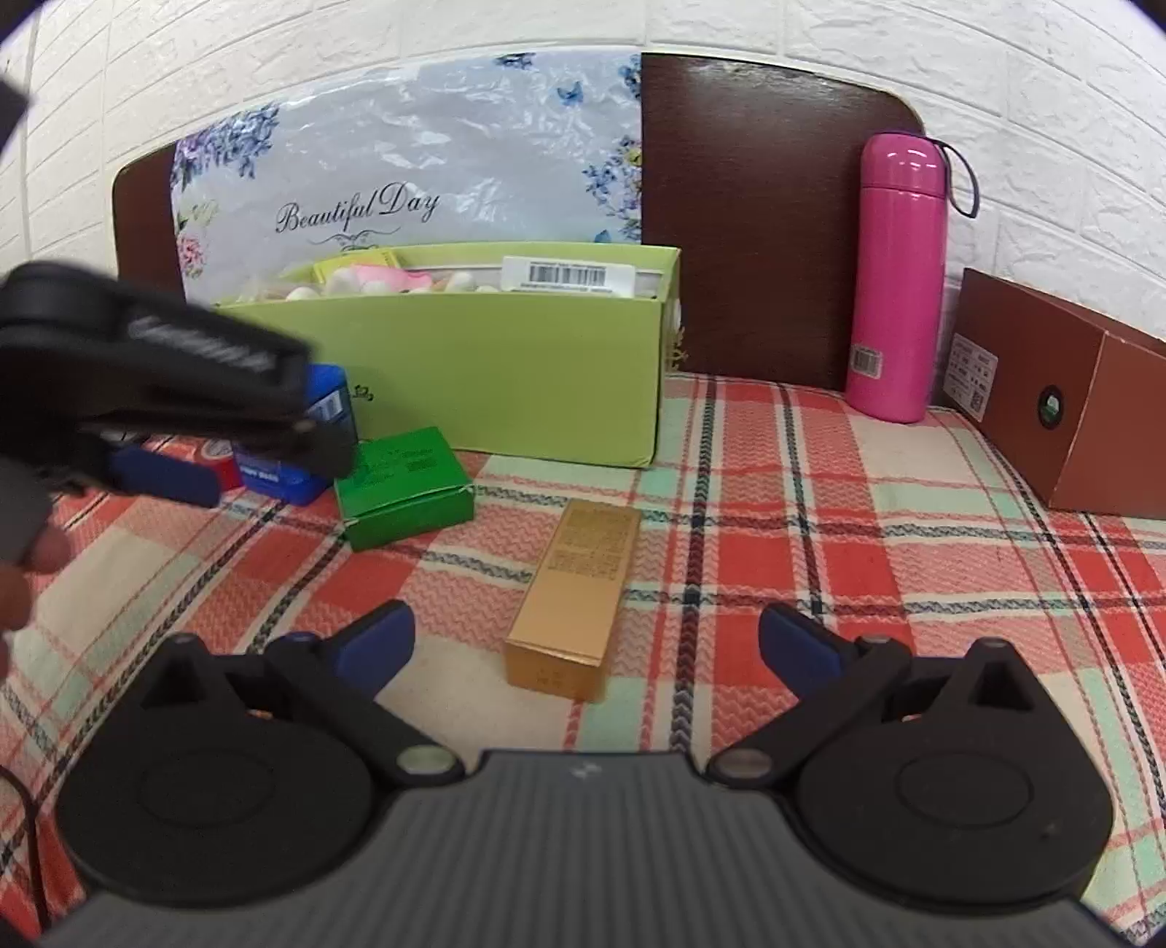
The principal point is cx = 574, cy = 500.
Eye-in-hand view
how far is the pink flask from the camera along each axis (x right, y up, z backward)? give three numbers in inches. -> (8.0, 4.9, -11.6)
